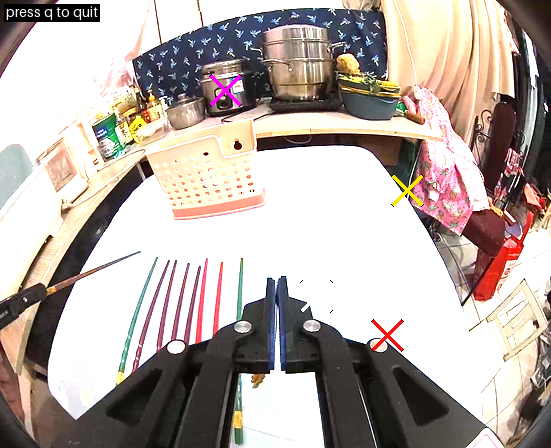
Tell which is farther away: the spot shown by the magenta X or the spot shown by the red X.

The spot shown by the magenta X is more distant.

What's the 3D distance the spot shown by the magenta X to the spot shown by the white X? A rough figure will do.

Around 873 mm, point to point.

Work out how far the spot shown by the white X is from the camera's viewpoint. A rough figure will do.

About 242 mm from the camera.

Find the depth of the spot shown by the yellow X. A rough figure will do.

Approximately 799 mm.

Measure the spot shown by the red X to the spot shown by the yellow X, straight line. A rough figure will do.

I get 813 mm.

